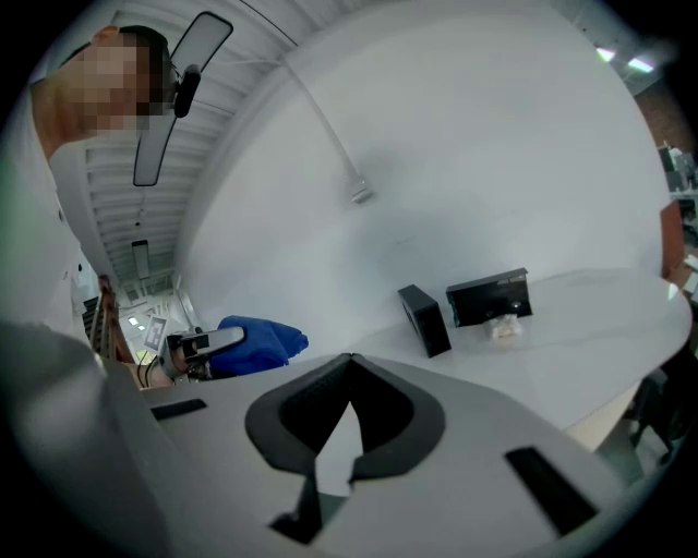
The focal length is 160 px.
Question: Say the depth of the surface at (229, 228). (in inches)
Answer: 41

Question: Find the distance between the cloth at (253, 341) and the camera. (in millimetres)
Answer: 208

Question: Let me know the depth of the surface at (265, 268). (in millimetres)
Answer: 960

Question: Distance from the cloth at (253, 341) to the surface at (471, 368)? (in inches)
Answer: 17

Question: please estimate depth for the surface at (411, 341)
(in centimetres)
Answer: 52

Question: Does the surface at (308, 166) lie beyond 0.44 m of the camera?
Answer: Yes.

